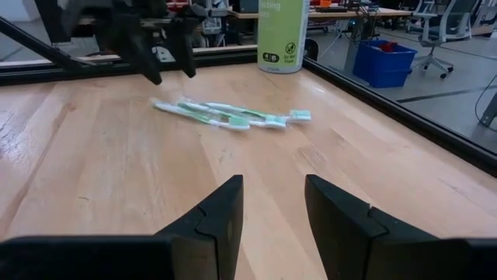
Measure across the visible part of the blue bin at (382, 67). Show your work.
True size ≈ 55.8 cm
Edge pixels: (356, 56), (409, 73)
Apparent size = √((409 − 356)² + (73 − 56)²) = 56 px
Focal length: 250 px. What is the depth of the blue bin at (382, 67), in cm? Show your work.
Depth = focal length × true size ÷ apparent size = 250 × 55.8 ÷ 56 = 249.1 cm
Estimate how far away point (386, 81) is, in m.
2.604
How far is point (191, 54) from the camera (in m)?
0.338
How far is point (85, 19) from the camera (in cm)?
25.2
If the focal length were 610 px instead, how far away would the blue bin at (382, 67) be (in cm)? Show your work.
Depth = focal length × true size ÷ apparent size = 610 × 55.8 ÷ 56 = 607.8 cm
